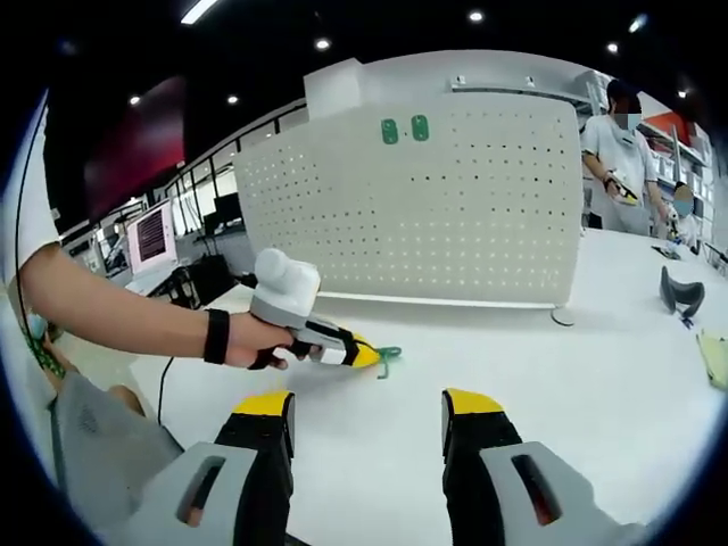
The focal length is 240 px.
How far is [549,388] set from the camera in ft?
0.704

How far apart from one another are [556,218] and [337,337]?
1.278 feet

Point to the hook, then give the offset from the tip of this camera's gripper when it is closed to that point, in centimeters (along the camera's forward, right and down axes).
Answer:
(386, 356), offset (20.2, 1.5, 5.1)

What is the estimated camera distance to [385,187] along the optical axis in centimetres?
38.4

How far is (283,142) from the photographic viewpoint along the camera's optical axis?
0.407m

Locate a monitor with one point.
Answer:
(151, 236)

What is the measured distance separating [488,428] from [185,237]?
5696 millimetres

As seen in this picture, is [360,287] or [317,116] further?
[317,116]

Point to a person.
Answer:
[614,142]

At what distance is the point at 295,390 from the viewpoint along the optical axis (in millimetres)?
294

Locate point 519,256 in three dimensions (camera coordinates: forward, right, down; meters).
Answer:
(0.347, 0.256, -0.042)

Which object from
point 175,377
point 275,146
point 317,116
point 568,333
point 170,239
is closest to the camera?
point 568,333

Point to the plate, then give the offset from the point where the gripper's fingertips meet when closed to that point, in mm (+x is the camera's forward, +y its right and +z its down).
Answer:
(478, 216), offset (220, 166, -160)

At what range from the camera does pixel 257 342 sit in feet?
0.768

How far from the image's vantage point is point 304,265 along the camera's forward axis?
0.257m

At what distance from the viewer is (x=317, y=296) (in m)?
0.549

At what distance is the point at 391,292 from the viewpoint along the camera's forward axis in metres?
0.474

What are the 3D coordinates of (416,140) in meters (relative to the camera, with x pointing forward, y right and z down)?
(0.328, 0.078, -0.224)

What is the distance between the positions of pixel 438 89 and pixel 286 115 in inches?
98.22

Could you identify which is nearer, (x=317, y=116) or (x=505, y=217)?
(x=505, y=217)

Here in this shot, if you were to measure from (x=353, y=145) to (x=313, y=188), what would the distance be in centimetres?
11.7
